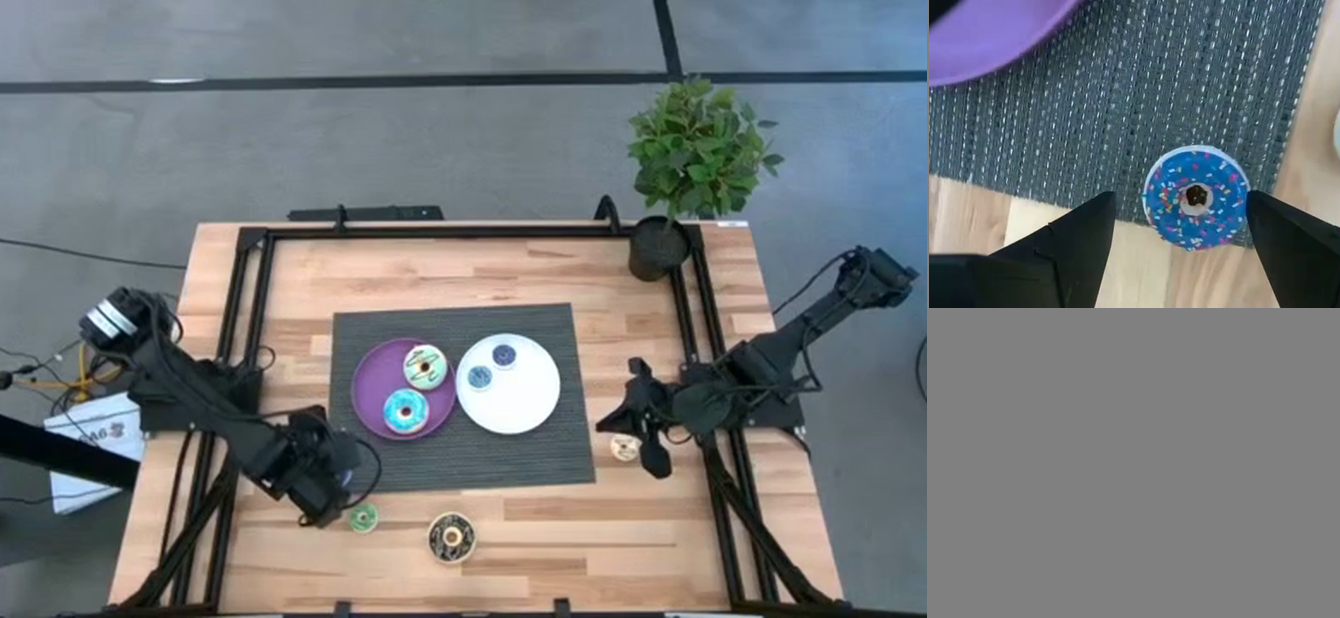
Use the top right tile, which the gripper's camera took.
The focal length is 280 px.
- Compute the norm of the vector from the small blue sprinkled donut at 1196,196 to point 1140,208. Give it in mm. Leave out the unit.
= 42
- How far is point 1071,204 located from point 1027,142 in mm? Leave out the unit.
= 40
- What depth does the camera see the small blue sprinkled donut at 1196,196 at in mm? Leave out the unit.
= 111
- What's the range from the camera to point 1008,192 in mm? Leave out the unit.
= 159
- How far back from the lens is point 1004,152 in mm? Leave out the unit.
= 155
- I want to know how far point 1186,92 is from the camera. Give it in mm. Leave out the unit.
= 133
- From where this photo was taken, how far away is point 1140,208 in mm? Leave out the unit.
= 146
